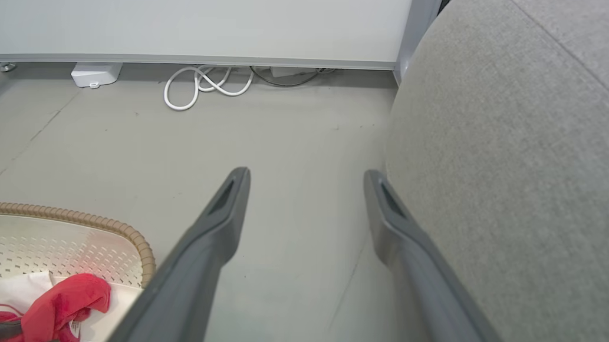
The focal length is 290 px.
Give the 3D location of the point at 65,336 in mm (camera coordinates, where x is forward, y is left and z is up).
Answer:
(316, 268, -186)

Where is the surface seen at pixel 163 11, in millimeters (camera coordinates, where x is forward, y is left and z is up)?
(537, 270, 306)

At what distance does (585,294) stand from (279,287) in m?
0.34

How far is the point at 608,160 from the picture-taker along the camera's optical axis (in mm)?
106

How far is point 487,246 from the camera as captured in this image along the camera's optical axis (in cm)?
14.8

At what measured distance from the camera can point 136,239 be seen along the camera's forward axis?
0.26m

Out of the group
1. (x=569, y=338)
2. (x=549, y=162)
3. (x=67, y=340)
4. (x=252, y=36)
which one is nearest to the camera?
(x=569, y=338)

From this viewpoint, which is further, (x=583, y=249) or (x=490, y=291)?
(x=490, y=291)

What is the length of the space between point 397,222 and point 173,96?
2.204 ft

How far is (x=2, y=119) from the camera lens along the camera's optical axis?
0.60 metres

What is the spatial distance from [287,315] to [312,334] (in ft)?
0.13

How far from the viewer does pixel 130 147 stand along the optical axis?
21.58 inches

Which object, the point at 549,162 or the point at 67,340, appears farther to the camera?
the point at 67,340

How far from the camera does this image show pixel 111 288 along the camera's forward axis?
0.36m

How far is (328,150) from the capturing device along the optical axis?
0.55 meters

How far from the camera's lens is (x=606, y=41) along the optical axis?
0.13 metres

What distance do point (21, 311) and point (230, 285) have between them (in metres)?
0.24
